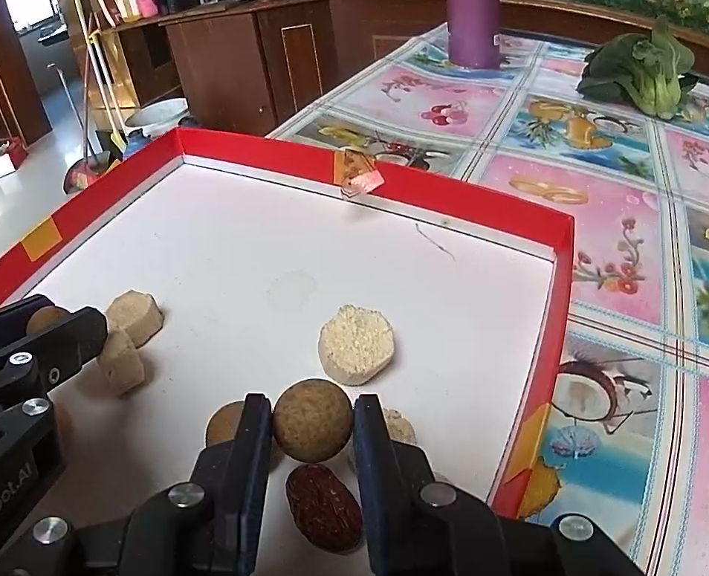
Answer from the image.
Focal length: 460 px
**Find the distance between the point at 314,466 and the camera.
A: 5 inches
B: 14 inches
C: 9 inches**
A: 5 inches

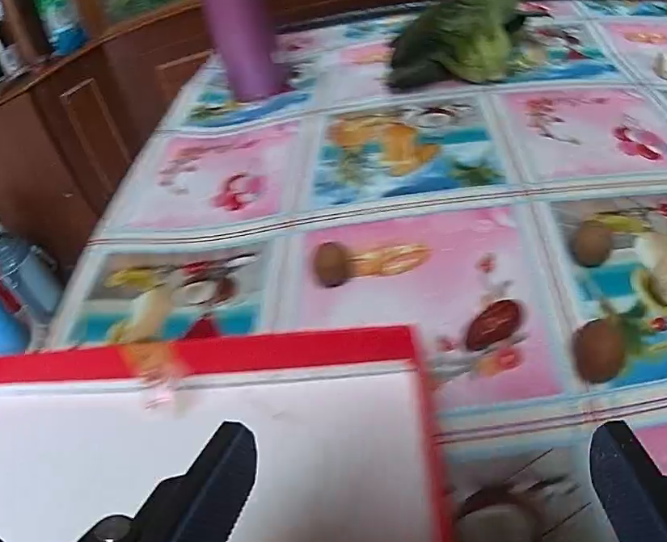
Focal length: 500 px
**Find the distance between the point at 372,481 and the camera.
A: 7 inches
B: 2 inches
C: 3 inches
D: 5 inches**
A: 7 inches

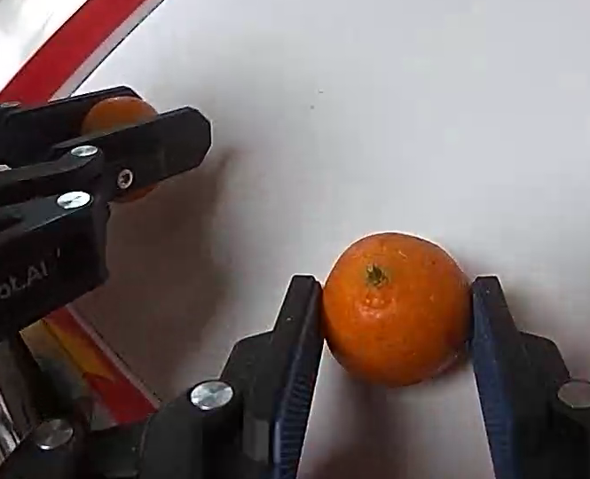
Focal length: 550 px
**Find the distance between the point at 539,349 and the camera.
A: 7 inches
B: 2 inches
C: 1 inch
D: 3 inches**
D: 3 inches

